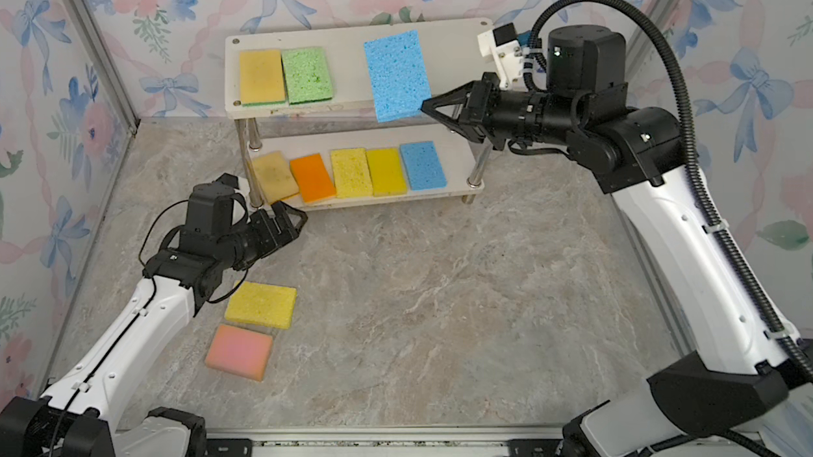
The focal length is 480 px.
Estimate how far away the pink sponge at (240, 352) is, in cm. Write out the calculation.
Endpoints: (210, 344), (269, 359)
Actual size ≈ 11.2 cm
Size in the image = √((269 − 210)² + (359 − 344)²) = 61 px
Depth = focal length × actual size / size in the image = 480 × 11.2 / 61 = 88.1 cm
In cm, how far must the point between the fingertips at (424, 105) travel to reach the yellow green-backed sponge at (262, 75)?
28.9
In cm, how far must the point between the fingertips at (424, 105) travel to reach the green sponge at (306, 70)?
23.9
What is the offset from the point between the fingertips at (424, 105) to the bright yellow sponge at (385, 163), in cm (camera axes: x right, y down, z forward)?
-1.0, 7.0, 40.5
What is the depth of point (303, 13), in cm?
104.3
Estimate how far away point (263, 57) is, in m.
0.809
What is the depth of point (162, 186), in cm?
110.2
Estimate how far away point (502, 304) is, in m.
0.931
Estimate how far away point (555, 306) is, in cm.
92.6
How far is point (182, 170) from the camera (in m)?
1.135
